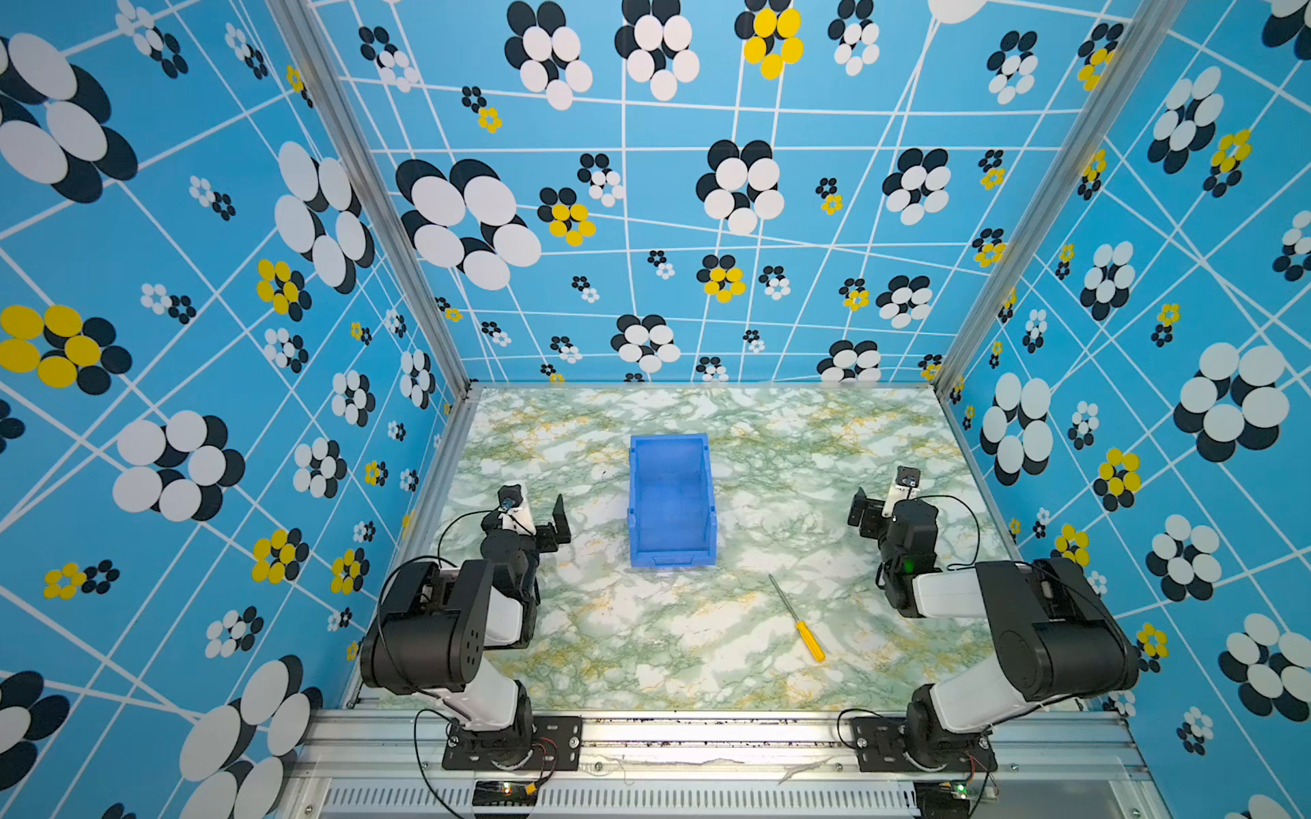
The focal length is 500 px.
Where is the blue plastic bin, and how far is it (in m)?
(670, 496), 1.027 m
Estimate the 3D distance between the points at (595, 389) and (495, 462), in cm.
29.3
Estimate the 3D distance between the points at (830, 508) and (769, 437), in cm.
20.5
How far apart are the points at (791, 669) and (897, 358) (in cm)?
76.2
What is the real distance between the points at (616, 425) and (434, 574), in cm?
63.7
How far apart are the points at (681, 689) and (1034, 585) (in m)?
0.519
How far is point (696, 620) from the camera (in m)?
0.874
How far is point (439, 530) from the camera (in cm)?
99.1
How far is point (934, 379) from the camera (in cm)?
124.1
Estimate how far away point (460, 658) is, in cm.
45.7
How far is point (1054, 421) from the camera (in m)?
0.912
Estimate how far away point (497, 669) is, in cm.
82.3
